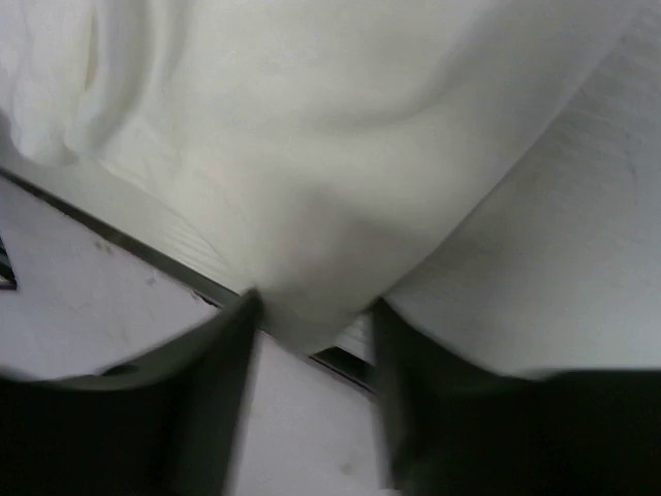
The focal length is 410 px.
Query: hey which is further back, pixel (620, 257) or pixel (2, 174)
Format: JSON
Result: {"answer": "pixel (2, 174)"}
Query: How far is it from pixel (63, 403) over to pixel (2, 174)? Measure in inches. Format: JSON
Result: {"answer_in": 9.2}
Query: Please tell me the depth of pixel (46, 299) as seen from the camera. Measure in inches. Format: JSON
Result: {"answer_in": 11.1}
Query: Pixel (439, 221) and pixel (208, 162): which is further from the camera? Format: JSON
Result: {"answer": "pixel (208, 162)"}
Query: Which is nearer to the camera, would you say: pixel (63, 403) or pixel (320, 182)? Format: JSON
Result: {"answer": "pixel (63, 403)"}
Query: Give an estimate of the distance between pixel (320, 182) and pixel (208, 162). Measure in inches. Format: JSON
Result: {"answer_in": 1.8}
Query: What's the straight distance from pixel (439, 221) over to pixel (46, 299)? Measure in inches. Format: JSON
Result: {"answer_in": 11.2}
